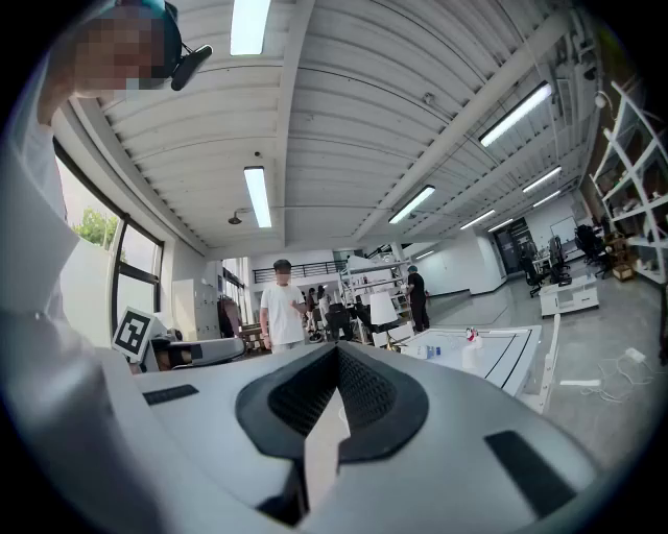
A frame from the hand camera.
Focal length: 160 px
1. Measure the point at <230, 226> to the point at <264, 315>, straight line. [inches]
81.9
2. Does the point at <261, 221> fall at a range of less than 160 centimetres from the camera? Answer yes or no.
No
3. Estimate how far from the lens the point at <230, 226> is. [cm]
264.3
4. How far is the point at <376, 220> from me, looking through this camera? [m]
3.339
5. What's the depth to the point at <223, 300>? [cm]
351.0
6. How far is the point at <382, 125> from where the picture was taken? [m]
1.410
